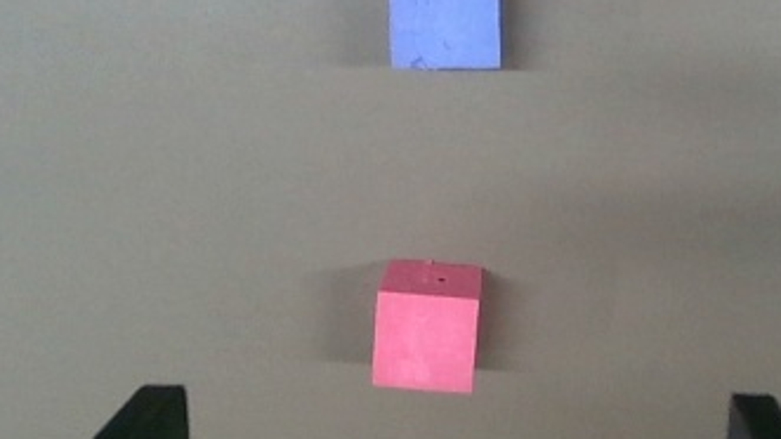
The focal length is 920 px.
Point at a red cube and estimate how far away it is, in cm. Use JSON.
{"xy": [428, 329], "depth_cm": 53.9}
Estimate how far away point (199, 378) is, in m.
0.603
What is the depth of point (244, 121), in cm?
57.9
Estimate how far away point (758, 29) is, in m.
0.576
